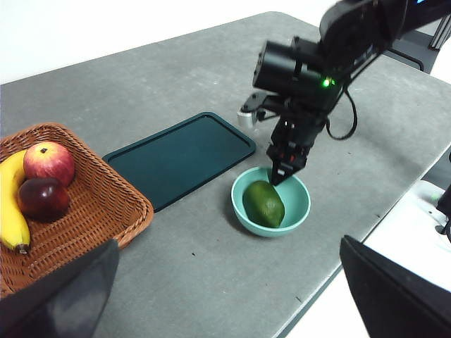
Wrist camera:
- I want to know how far the round mint-green bowl at [292, 190] is from the avocado at [262, 202].
- Close to 6.2 centimetres.
- Tell me if the avocado would slide into a 3 centimetres opening without touching the sides.
- no
- What's the 3D distance the banana at [15, 232] to the wicker basket at [108, 209]?
- About 12.2 centimetres apart.
- The round mint-green bowl — depth?
- That's 51.9 centimetres.
